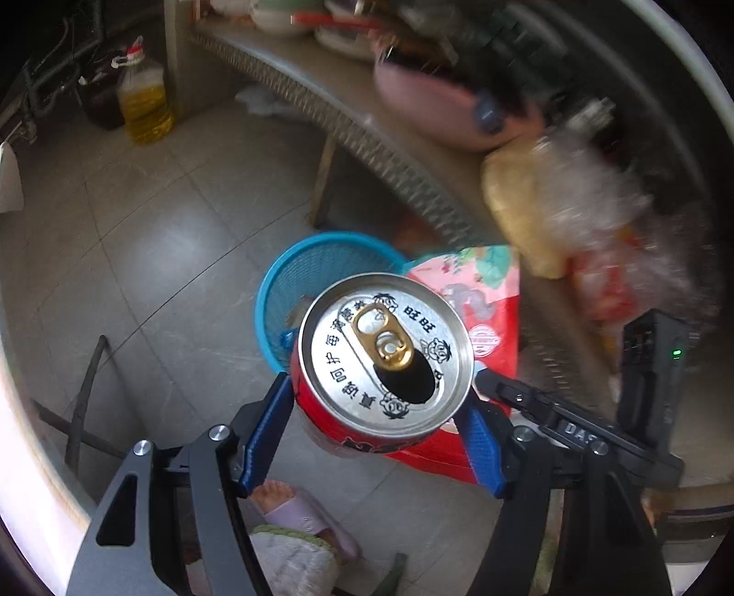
At what distance from the camera does the spot at column 329, row 247 appear? Use cm. Digits only.
42.2
How far does the spot at column 353, row 287 lie from the point of view of this shot? Use cm. Digits only.
10.2
Which is the more distant of the spot at column 147, row 414 and the spot at column 351, row 170?
spot at column 351, row 170
please estimate depth for the spot at column 149, row 288
Use cm. Digits only.
48.1
Is the camera more than 21 cm away from the spot at column 393, row 124? Return a boolean.
true
Estimate depth: the spot at column 337, row 226. Use cm. Digits only.
65.2
